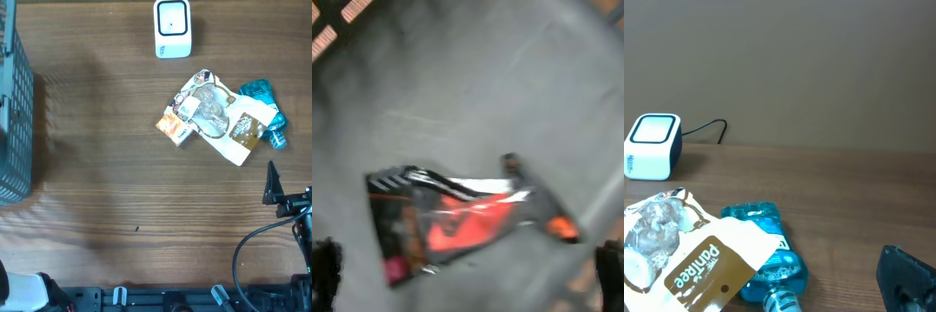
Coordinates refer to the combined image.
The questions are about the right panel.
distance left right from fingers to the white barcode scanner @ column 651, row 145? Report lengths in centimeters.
16cm to the left
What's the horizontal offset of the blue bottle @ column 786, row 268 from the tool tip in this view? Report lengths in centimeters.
4cm to the right
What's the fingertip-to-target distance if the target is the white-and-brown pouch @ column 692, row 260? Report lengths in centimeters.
About 21cm
